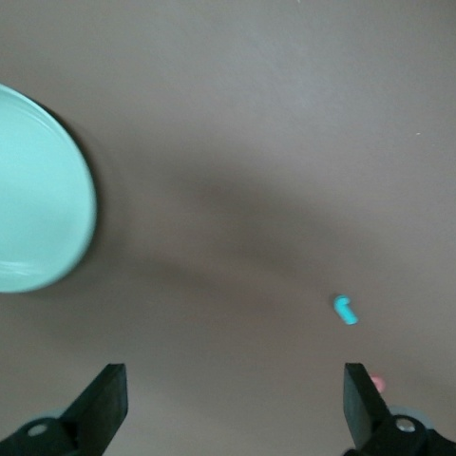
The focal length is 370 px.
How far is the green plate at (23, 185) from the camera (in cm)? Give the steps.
True size ≈ 18.9 cm
Edges: (24, 96), (24, 291)
Size in pixels = 291 − 96 = 195 px
Depth = focal length × true size ÷ size in pixels = 370 × 18.9 ÷ 195 = 35.9 cm
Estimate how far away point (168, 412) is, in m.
0.441
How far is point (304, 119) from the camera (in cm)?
34.3
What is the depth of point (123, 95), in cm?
33.9
